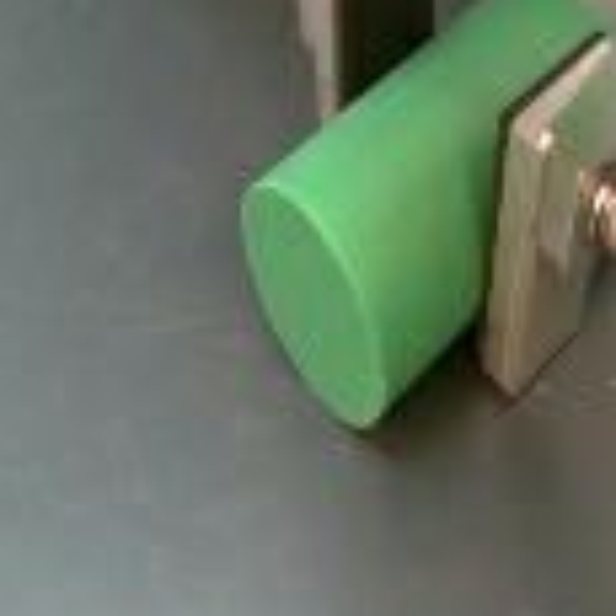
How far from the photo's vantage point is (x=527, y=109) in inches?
4.52

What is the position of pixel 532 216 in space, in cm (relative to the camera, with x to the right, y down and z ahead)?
(3.1, -0.9, 11.5)

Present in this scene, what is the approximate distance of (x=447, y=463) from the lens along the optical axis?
5.21 inches

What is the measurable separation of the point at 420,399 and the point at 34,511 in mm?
63

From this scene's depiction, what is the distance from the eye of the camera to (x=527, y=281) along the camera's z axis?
0.401ft

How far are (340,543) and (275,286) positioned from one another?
0.033m

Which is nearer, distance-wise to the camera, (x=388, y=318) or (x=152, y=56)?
(x=388, y=318)

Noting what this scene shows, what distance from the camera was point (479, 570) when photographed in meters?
0.122

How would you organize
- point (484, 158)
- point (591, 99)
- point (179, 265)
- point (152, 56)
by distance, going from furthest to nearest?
point (152, 56) → point (179, 265) → point (484, 158) → point (591, 99)

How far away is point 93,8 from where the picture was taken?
0.199 m

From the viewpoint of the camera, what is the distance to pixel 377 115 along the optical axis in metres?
0.130

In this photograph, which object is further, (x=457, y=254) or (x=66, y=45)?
(x=66, y=45)

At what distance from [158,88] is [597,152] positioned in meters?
0.104

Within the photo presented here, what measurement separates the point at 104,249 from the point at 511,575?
0.286 ft

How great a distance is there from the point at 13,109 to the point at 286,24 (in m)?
0.059

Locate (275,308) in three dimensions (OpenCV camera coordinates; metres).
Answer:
(-0.005, 0.000, 0.142)

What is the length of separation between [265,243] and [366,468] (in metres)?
0.031

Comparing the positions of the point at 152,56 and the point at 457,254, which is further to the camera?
the point at 152,56

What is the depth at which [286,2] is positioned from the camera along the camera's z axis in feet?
0.643

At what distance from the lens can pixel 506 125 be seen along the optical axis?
119mm

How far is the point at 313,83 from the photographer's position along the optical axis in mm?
181

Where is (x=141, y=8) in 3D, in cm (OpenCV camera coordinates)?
(-3.7, -5.0, 19.8)

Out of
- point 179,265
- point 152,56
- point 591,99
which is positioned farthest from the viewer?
point 152,56
